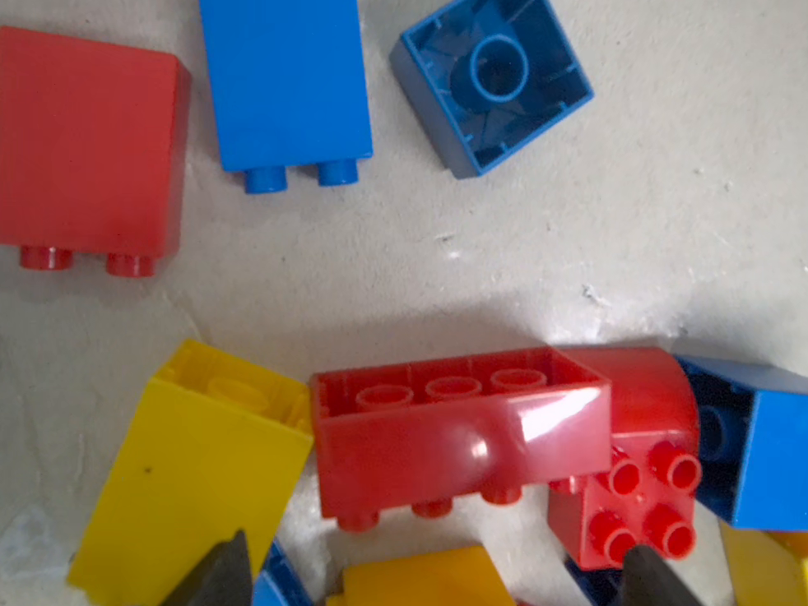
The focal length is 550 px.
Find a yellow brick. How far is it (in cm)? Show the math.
Location: (214, 452)
Edges: (116, 459), (277, 527)
Span in the image = √((277 − 116)² + (527 − 459)²) = 175 px
Physical span ≈ 3.1 cm
Distance = focal length × physical span ÷ span in the image = 550 × 3.1 ÷ 175 = 9.7 cm
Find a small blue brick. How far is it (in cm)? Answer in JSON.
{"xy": [790, 435], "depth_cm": 13.2}
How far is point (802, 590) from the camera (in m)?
0.14
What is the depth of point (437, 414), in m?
0.11
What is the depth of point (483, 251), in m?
0.14
